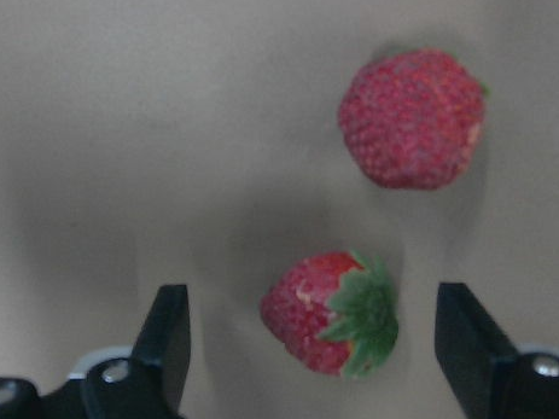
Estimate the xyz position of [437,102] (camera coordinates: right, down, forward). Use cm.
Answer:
(3.1, -2.1, 11.1)

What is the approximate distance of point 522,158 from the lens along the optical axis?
14.6cm

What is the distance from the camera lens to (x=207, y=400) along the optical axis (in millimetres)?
178

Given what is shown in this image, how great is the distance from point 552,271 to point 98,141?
12.8 centimetres

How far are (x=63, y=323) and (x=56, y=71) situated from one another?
0.074 metres

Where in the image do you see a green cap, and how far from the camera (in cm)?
[366,308], 13.6 cm

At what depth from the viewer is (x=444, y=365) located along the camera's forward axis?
149 millimetres

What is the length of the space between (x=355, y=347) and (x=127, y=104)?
82 millimetres

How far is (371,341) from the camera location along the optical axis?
0.448 ft

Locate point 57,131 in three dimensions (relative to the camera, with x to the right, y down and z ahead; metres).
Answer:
(-0.058, -0.021, 0.147)

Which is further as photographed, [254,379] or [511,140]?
[254,379]

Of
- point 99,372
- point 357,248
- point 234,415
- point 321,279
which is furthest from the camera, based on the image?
point 234,415

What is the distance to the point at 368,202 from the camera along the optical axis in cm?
15.2

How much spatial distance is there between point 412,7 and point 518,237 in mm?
68

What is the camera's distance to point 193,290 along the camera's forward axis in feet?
0.535

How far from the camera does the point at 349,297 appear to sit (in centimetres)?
13.4

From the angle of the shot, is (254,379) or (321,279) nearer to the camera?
(321,279)

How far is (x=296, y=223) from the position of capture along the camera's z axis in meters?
0.155
